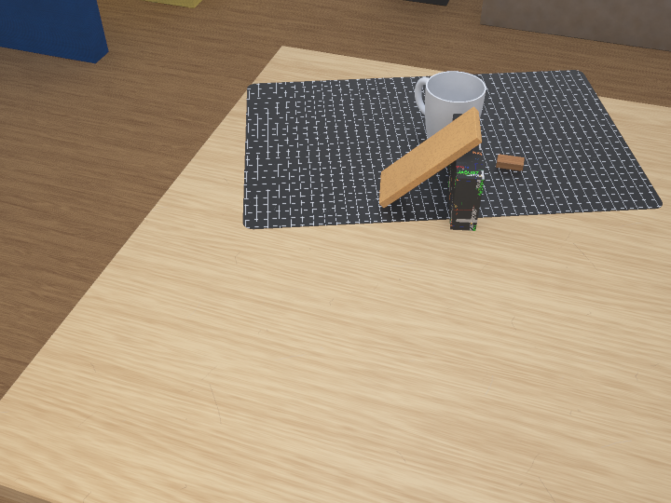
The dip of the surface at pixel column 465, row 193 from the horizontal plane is 90 degrees.
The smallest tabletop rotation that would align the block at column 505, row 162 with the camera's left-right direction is 14 degrees.
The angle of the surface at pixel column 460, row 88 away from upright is 3 degrees.
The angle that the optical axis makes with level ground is 43 degrees.
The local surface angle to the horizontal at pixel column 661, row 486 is 0 degrees.
